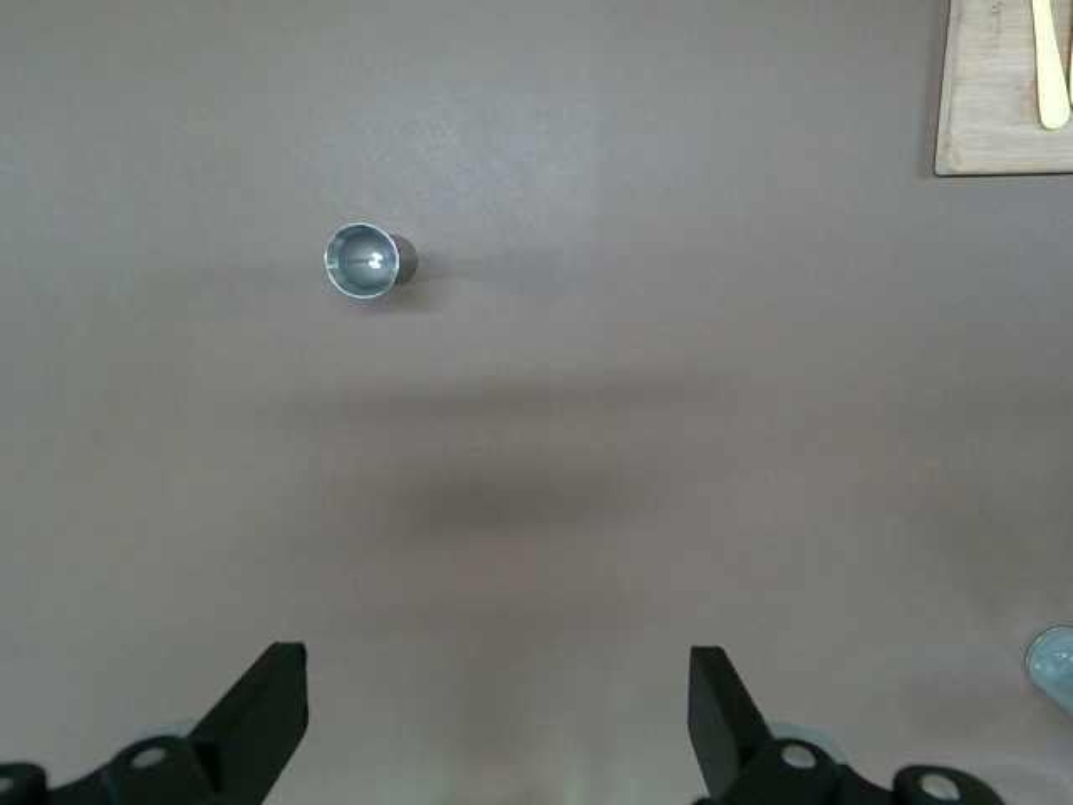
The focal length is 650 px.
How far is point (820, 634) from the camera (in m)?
0.634
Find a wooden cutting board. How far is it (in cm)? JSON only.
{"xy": [993, 133], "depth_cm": 50.8}
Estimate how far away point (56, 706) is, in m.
0.610
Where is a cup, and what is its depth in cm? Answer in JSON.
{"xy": [371, 260], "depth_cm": 44.1}
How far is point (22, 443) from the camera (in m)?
0.547
